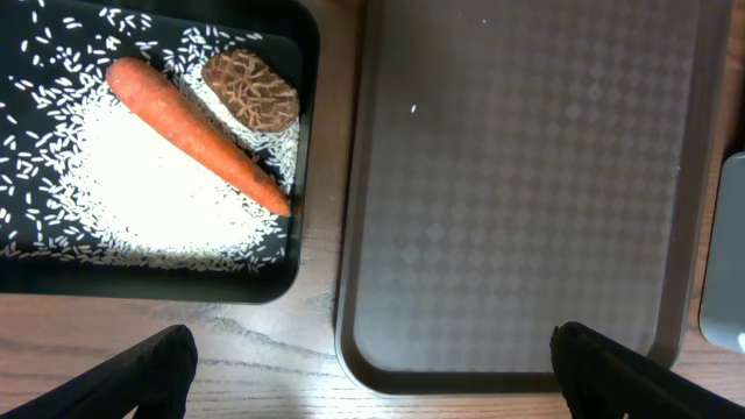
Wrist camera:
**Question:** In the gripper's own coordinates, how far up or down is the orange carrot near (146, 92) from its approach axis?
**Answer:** The up/down offset of the orange carrot near (146, 92) from the tool axis, in gripper coordinates, is 3.7 centimetres up.

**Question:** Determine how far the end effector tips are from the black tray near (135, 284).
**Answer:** Around 21.9 centimetres to the black tray near (135, 284).

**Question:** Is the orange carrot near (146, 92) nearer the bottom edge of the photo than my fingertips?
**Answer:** No.

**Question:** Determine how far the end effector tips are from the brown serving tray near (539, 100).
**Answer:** Around 26.9 centimetres to the brown serving tray near (539, 100).

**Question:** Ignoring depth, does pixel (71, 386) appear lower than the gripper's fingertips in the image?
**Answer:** Yes.

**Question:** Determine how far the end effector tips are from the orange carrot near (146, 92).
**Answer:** Around 21.0 centimetres to the orange carrot near (146, 92).

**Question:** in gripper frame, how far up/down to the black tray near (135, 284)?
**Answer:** The TCP, moving up or down in gripper coordinates to center on the black tray near (135, 284), needs to go 8.1 centimetres down.

